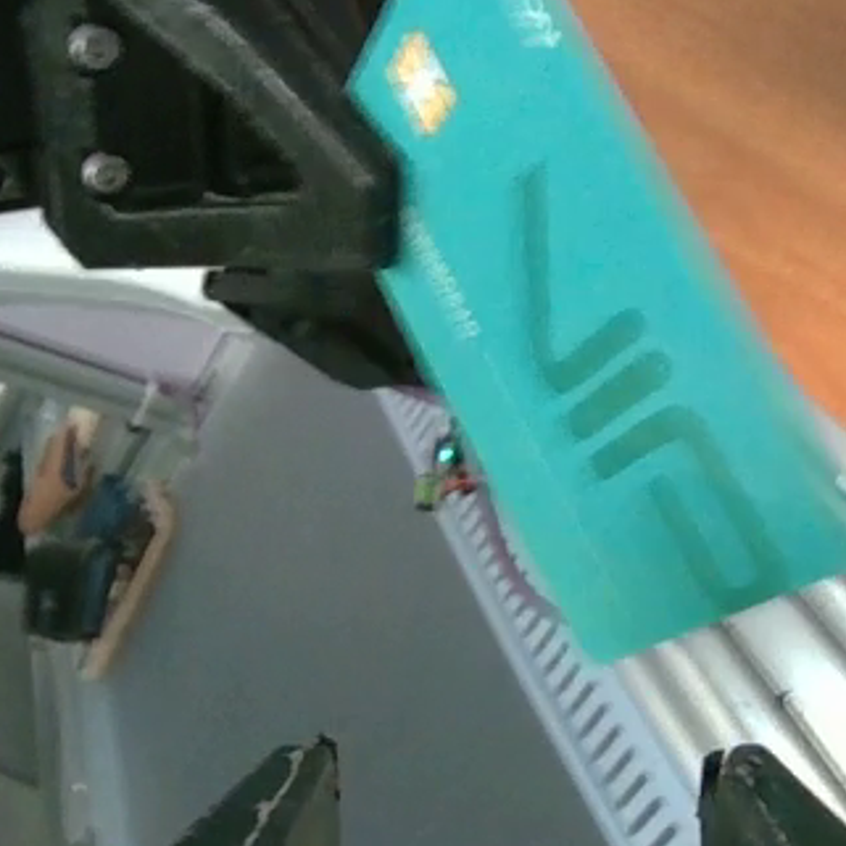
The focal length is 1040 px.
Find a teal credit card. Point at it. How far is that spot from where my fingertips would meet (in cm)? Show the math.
Where the fingertips would meet: pixel (518, 797), depth ≈ 9.5 cm
Teal credit card: pixel (657, 465), depth ≈ 11.5 cm
Ahead = object depth - fingertip depth = 11.5 - 9.5 = 2.0 cm
Right of the fingertips ≈ 1.6 cm
Down from the fingertips ≈ -3.0 cm
Total distance = sqrt(ahead^2 + right^2 + down^2) = sqrt(2.0^2 + 1.6^2 + (-3.0)^2) = 3.9 cm
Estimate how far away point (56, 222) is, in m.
0.178
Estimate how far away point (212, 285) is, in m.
0.396
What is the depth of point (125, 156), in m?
0.169
